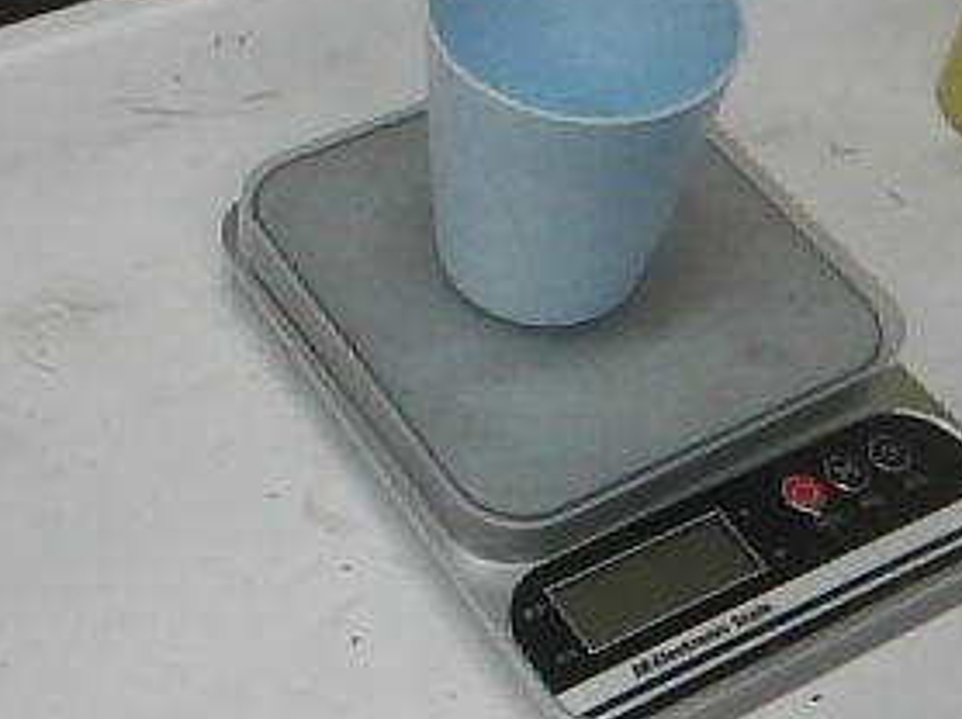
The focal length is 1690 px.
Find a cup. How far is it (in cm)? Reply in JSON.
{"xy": [586, 32], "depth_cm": 43.5}
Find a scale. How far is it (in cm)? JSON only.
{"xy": [693, 496], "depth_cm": 43.6}
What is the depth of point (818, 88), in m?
0.57
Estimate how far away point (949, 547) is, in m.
0.43
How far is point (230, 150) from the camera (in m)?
0.54
